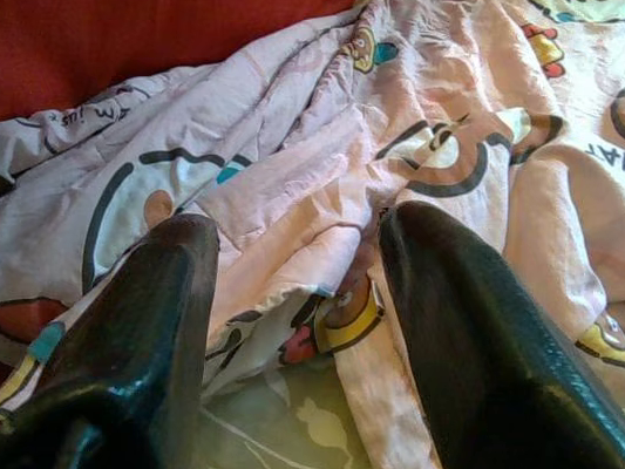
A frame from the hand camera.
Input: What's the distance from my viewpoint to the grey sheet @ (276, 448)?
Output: 0.339 metres
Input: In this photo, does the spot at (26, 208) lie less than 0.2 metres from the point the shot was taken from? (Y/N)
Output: N
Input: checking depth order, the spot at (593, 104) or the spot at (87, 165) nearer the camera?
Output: The spot at (87, 165)
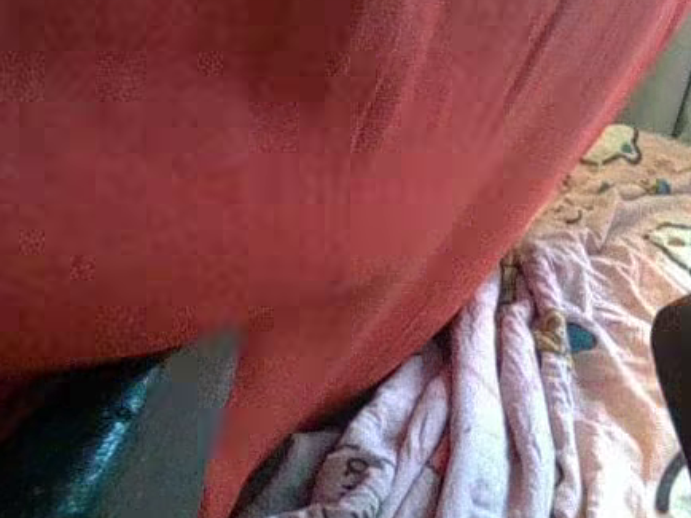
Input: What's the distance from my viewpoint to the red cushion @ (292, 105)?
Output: 0.070 metres
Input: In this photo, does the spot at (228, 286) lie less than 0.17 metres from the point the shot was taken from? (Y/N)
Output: Y
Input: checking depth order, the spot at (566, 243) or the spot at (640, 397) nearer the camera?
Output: The spot at (640, 397)
